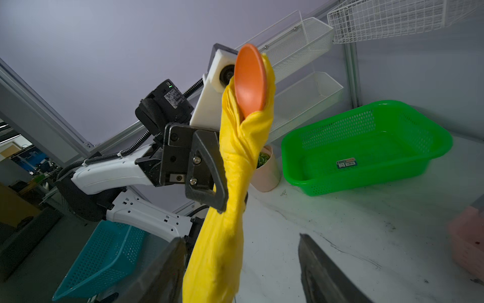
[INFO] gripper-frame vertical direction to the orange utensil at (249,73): up
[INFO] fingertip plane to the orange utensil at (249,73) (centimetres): 5.2
